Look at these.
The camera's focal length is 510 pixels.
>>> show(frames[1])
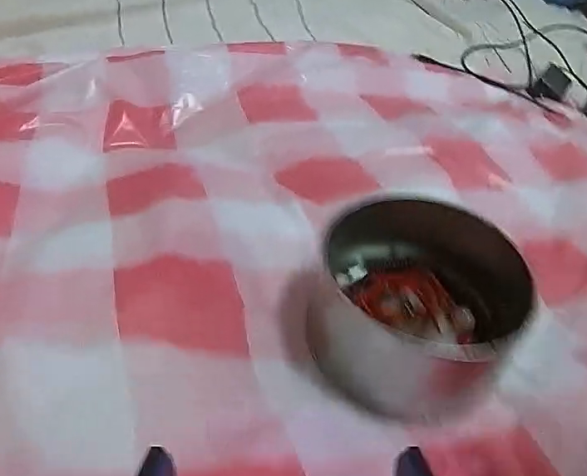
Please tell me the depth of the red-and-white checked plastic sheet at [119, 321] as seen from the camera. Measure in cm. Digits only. 18.6
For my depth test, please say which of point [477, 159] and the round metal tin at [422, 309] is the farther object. point [477, 159]
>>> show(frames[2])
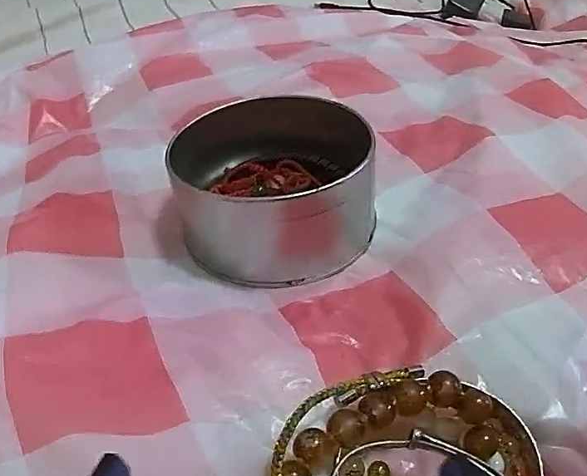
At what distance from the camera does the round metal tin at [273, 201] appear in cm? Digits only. 20.2
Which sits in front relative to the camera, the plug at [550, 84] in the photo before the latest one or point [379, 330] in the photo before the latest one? point [379, 330] in the photo before the latest one
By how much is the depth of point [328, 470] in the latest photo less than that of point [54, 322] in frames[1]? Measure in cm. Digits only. 3.8
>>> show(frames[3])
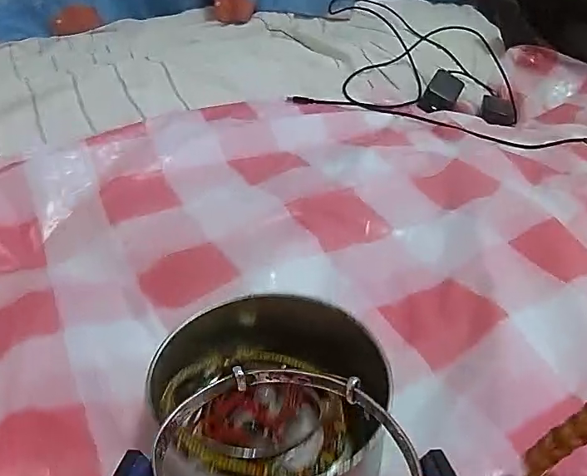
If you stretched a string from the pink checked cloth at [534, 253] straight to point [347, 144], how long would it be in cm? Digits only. 21.1
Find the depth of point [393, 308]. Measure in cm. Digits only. 28.6
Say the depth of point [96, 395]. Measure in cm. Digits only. 22.3
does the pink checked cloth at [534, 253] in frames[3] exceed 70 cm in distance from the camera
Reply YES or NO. NO.
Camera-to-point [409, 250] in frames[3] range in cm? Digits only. 33.3
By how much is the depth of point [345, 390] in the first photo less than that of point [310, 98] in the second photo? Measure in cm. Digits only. 6.4
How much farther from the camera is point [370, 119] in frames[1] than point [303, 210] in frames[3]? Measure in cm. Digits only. 5.4
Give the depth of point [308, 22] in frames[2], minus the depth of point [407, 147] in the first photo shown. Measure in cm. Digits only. 14.7
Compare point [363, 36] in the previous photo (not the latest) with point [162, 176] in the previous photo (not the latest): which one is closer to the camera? point [162, 176] in the previous photo (not the latest)
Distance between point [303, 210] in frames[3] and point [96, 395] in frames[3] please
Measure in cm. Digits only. 19.2
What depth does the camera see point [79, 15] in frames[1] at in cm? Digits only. 54.4
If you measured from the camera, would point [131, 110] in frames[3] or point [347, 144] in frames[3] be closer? point [347, 144] in frames[3]
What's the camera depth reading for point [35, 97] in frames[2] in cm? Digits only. 41.5
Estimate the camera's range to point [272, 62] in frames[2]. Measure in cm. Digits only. 43.8
